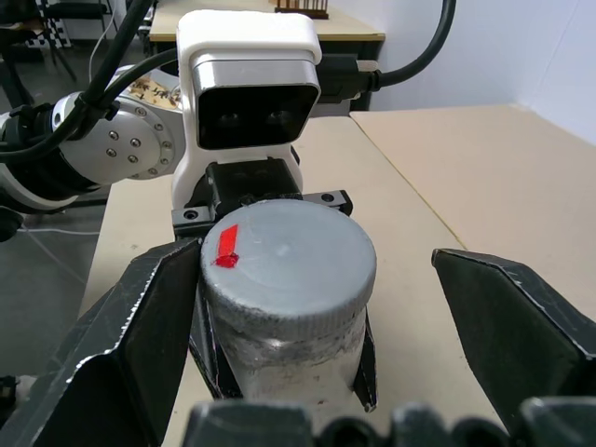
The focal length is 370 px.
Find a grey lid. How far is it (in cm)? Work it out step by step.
Location: (301, 279)
Endpoints: (202, 270), (375, 270)
Size in the image = 375 − 202 = 173 px
Physical size ≈ 4.3 cm
Distance = focal length × physical size / size in the image = 370 × 4.3 / 173 = 9.2 cm
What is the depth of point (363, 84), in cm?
15.0
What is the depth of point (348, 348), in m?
0.094
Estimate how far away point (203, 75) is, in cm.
11.6
